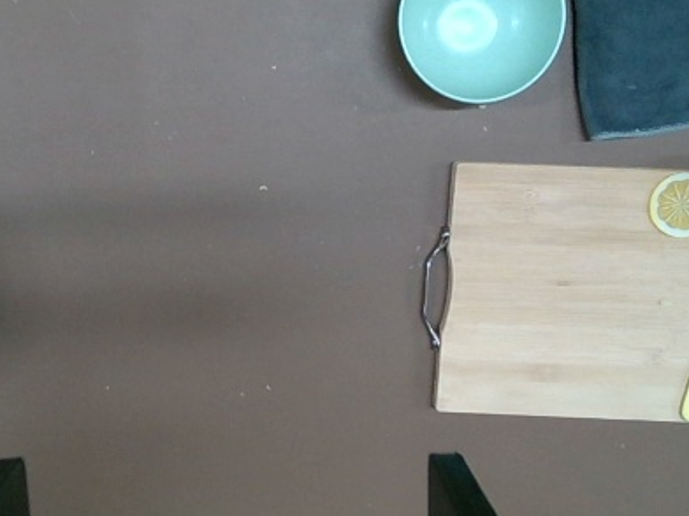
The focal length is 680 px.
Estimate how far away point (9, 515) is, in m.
0.139
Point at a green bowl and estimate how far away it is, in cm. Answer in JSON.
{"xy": [484, 6], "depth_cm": 57.2}
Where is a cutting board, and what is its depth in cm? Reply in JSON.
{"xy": [577, 308], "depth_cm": 62.4}
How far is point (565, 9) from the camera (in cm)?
53.4
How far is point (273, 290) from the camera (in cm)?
63.6
